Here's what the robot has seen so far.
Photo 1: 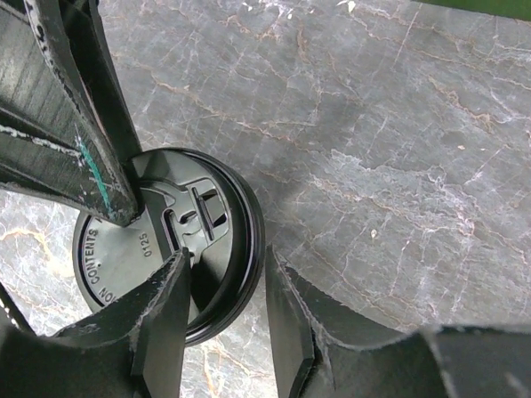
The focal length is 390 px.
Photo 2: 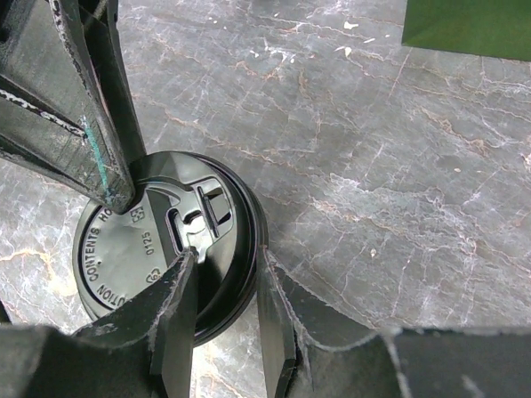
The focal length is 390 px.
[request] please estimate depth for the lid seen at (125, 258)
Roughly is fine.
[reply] 17 centimetres
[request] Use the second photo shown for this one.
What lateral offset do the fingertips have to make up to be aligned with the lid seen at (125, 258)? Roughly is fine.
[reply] 5 centimetres to the left
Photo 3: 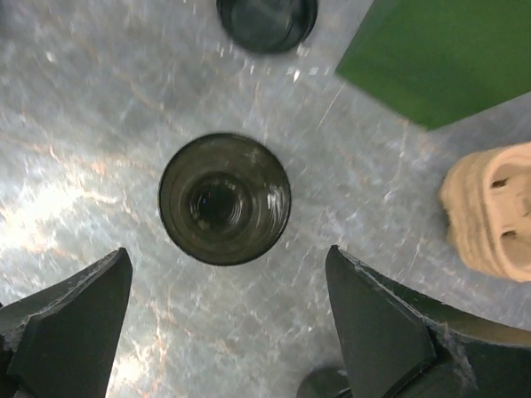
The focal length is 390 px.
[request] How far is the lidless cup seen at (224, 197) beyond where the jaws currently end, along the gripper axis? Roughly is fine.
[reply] 15 centimetres
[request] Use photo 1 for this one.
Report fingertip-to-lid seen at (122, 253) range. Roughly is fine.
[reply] 5 centimetres
